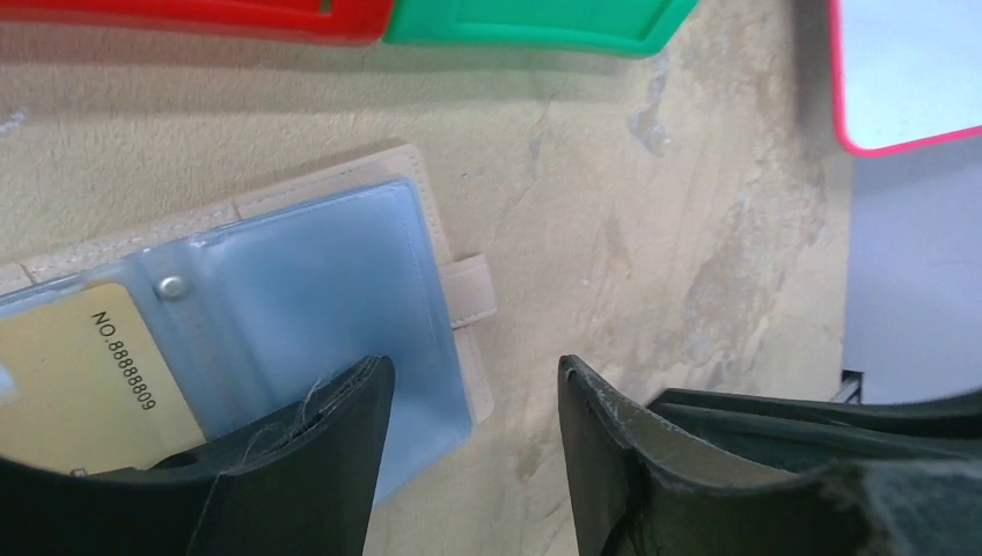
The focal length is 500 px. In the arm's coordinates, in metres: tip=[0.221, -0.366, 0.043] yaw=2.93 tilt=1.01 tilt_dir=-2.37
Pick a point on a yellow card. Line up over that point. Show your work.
Yellow card: pixel (96, 416)
Spot straight below the gripper: (437, 357)
Gap right in the image ≈ -0.087 m
Gap up in the image ≈ -0.004 m
Image right, in the arm's axes = (cos(yaw), sin(yaw)) = (cos(2.93), sin(2.93)) = (-0.978, 0.210)
Image up, in the arm's axes = (-sin(yaw), cos(yaw)) = (-0.210, -0.978)
Move = gap right × image right + gap up × image up = -0.087 × (-0.978, 0.210) + (-0.004) × (-0.210, -0.978) = (0.086, -0.014) m
Goal = tip + move = (0.221, -0.366) + (0.086, -0.014) = (0.307, -0.380) m
Distance to move = √(0.086² + (-0.014)²) = 0.087 m
Already lined up (within 0.02 m)? 0.087 ≥ 0.02, so no
